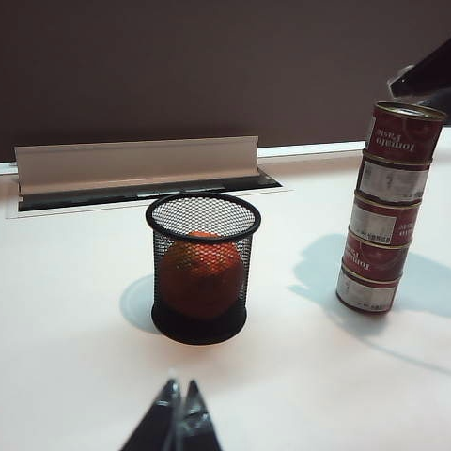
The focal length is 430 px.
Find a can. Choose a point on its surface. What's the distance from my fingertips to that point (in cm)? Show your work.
Where the fingertips would meet: at (179, 397), depth ≈ 9.5 cm
Can: at (404, 133), depth ≈ 31.5 cm
Ahead = object depth − fingertip depth = 31.5 − 9.5 = 22.0 cm
Right of the fingertips ≈ 14.4 cm
Down from the fingertips ≈ -10.6 cm
Total distance = √(ahead² + right² + down²) = √(22.0² + 14.4² + (-10.6)²) = 28.3 cm
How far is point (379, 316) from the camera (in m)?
0.386
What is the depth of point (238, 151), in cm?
70.9
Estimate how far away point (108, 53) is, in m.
0.608
